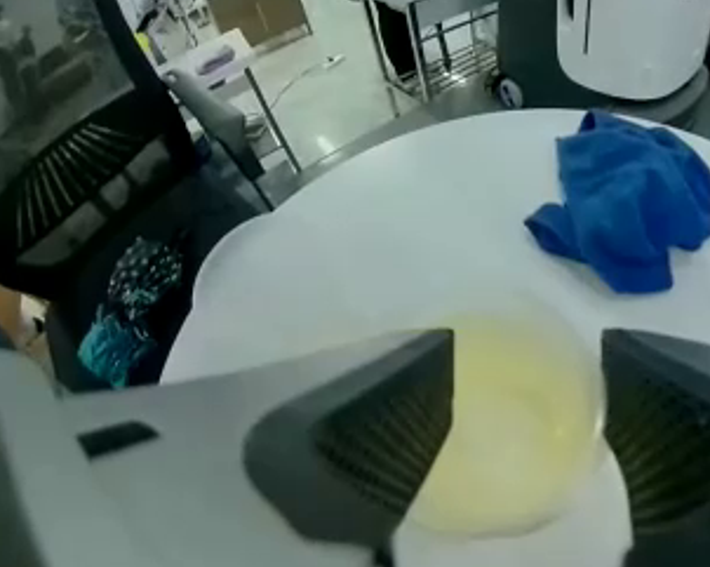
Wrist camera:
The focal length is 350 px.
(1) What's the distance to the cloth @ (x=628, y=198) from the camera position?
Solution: 0.14m.
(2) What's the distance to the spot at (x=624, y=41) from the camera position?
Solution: 0.56m.
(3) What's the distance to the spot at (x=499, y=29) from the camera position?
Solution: 0.94m.
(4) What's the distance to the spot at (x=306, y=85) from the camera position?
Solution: 2.25m.
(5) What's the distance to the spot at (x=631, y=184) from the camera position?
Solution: 0.14m.
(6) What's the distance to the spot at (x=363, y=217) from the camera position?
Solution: 0.27m.
